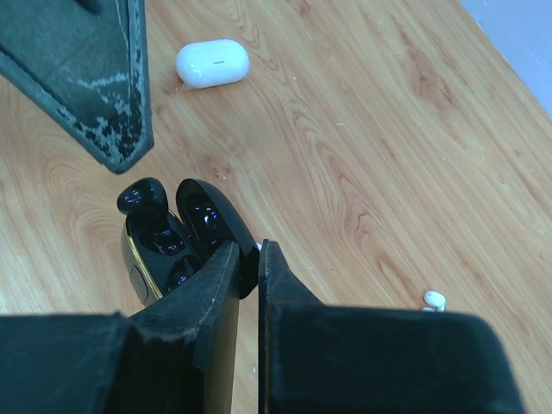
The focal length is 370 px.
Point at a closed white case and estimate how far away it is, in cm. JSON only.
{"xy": [211, 63], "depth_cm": 32.0}
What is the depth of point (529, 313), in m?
0.366
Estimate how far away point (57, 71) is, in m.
0.079
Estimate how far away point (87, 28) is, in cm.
7.9
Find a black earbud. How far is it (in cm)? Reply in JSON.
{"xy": [141, 197], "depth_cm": 13.8}
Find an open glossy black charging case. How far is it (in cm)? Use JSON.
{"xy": [157, 250], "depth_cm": 13.8}
